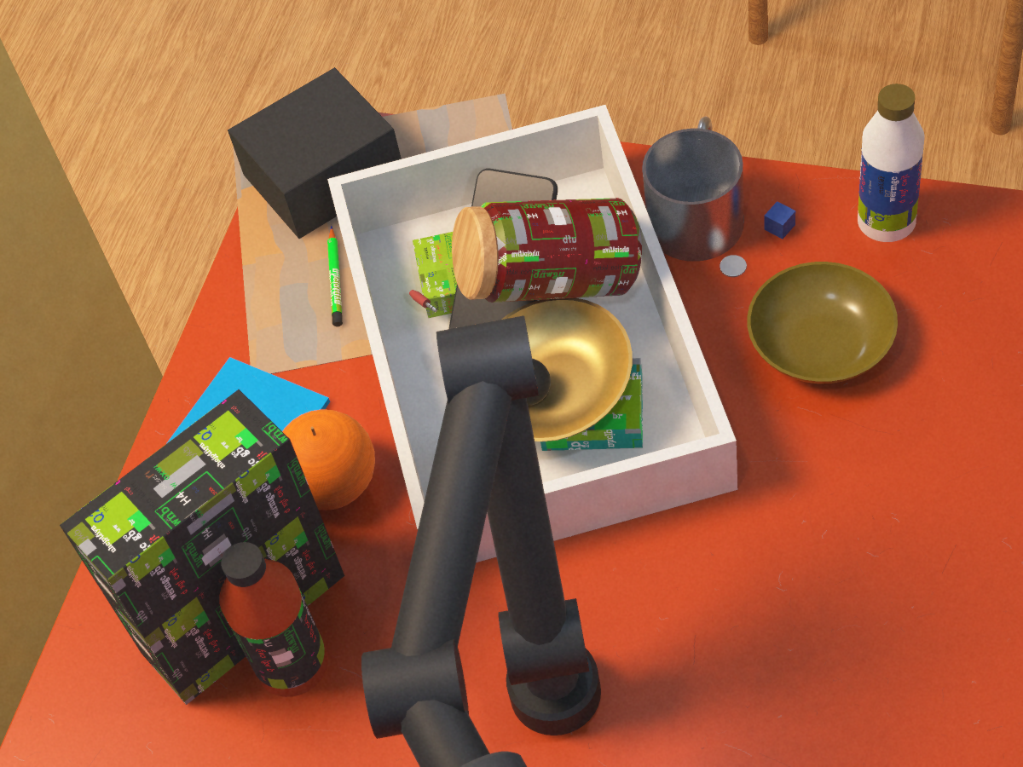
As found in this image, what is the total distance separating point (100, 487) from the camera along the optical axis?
7.374 feet

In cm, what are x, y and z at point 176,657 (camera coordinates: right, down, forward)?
(-25.6, 20.9, 140.3)

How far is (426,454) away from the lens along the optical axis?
5.113 ft

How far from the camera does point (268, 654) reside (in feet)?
4.553

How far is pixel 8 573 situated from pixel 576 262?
89.2 centimetres

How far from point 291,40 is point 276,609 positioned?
161.7cm

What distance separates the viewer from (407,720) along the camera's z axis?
1.126 m

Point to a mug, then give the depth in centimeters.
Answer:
(695, 179), 168.2 centimeters

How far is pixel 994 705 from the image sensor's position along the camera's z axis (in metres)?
1.377

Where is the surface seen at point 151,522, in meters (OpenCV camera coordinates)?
(-0.256, 0.099, 1.306)

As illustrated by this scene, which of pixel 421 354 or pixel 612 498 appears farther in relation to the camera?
pixel 421 354

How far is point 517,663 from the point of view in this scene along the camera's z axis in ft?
4.341

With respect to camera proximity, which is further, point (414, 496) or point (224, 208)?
point (224, 208)

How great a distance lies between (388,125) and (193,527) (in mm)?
520

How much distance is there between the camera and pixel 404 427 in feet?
4.912

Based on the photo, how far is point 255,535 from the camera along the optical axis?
1378 mm

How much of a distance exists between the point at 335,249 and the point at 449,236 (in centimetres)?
11.3

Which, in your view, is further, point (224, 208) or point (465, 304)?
point (224, 208)
